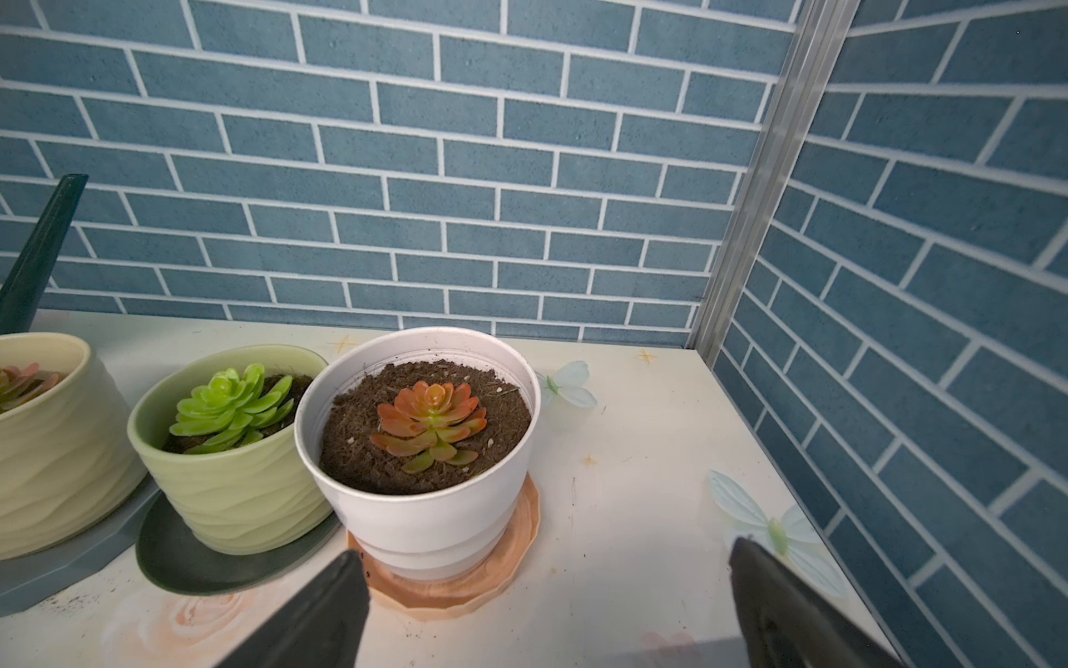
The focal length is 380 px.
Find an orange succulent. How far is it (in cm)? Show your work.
Pixel: (431, 416)
Endpoints: (372, 434), (485, 416)
Size in pixels = √((485 − 372)² + (434 − 416)²) = 114 px
Actual size ≈ 6.6 cm
Depth = focal length × actual size ÷ size in pixels = 380 × 6.6 ÷ 114 = 22.0 cm
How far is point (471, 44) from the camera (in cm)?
35.7
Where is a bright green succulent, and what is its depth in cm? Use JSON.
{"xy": [224, 409], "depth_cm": 22.7}
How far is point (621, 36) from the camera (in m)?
0.363
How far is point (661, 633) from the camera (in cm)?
24.3
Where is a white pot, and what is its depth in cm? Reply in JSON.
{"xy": [431, 534], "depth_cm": 18.3}
